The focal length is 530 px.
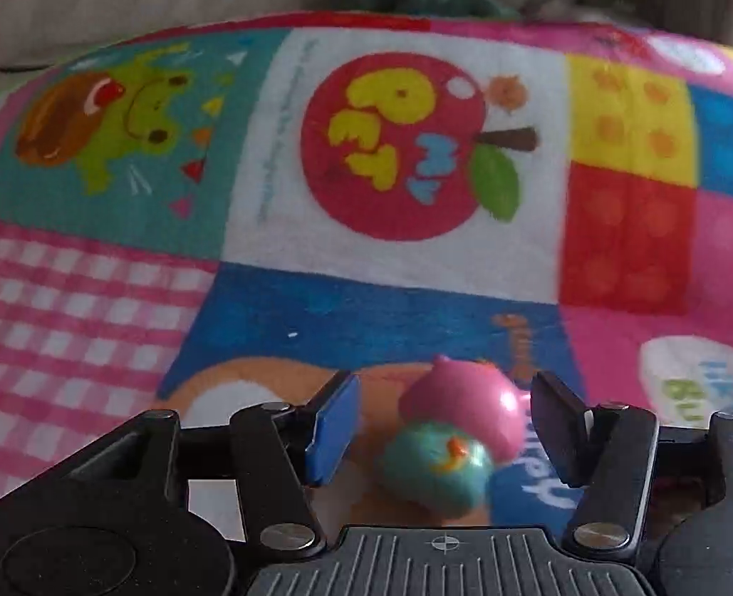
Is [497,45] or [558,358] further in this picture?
[497,45]

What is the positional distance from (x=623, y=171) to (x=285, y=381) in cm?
24.3

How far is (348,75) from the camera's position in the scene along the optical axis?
1.044ft

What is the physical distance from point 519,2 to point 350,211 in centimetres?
70.4

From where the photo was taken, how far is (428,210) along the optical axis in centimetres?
30.5

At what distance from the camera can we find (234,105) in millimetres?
312

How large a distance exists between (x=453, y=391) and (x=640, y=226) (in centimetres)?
19.8

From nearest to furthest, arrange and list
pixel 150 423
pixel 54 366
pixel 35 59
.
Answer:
pixel 150 423, pixel 54 366, pixel 35 59

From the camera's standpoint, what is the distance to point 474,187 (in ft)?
1.003

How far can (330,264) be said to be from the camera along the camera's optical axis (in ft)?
0.989

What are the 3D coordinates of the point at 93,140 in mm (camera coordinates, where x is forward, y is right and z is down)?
(308, -183, -98)

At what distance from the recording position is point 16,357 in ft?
0.756

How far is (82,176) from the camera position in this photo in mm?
302

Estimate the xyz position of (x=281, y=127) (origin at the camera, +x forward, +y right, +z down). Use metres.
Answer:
(0.309, -0.053, -0.101)

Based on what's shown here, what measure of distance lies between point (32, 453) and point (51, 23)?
3.393ft

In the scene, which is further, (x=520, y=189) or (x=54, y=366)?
(x=520, y=189)

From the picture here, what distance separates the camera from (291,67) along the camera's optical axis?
32.3cm

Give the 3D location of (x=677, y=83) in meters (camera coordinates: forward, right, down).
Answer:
(0.323, 0.228, -0.159)

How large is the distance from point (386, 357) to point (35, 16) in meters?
1.106

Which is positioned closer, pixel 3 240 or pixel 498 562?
pixel 498 562

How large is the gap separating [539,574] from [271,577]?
0.031 metres

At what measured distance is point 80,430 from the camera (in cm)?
20.0

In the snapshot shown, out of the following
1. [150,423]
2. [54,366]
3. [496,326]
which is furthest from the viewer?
[496,326]
